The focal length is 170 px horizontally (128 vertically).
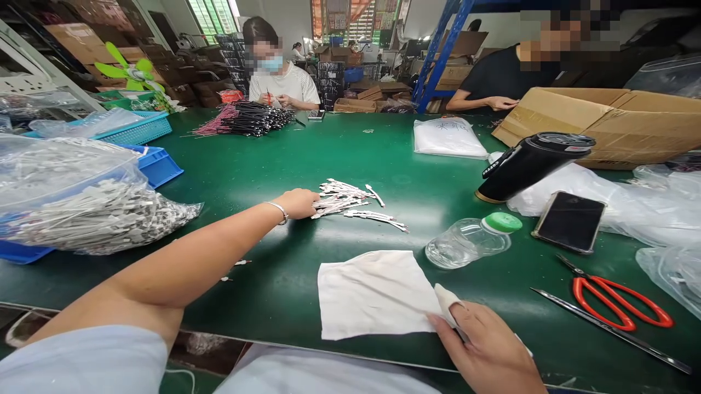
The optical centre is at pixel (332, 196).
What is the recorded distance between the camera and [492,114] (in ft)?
2.98

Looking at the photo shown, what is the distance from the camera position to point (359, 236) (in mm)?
346

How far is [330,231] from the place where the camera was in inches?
14.18

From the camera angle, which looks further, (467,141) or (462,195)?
(467,141)

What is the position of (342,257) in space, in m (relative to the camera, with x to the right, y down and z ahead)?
(0.017, 0.145, 0.309)

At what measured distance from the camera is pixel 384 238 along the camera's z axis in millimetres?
340

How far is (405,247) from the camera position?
12.73 inches

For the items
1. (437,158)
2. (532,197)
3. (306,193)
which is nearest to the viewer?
(306,193)

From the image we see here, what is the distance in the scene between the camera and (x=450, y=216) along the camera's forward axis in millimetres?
392

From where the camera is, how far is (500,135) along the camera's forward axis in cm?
68.3

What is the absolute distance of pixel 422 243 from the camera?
13.02 inches

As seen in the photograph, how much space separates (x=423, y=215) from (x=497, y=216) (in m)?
0.19

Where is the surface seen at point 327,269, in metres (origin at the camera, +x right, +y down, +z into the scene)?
(-0.011, 0.161, 0.288)

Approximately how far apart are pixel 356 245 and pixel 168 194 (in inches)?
20.55

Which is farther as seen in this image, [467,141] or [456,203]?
[467,141]

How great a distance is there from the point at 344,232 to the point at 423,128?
26.57 inches

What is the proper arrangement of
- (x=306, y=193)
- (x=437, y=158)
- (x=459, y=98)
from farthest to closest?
(x=459, y=98) → (x=437, y=158) → (x=306, y=193)

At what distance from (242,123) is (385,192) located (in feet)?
2.38

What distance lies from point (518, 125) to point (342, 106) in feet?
5.14

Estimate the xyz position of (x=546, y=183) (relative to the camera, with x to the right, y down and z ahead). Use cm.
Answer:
(48.1, -3.9, 39.1)

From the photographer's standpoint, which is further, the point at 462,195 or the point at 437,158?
the point at 437,158

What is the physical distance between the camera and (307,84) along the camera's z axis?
1055 mm

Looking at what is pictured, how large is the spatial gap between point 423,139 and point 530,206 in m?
0.42
